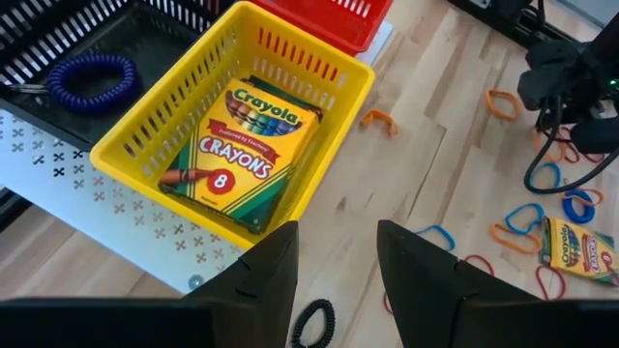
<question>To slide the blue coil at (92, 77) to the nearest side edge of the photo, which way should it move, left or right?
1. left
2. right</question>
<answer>1</answer>
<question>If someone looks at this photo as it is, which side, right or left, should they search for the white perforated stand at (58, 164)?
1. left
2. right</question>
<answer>1</answer>
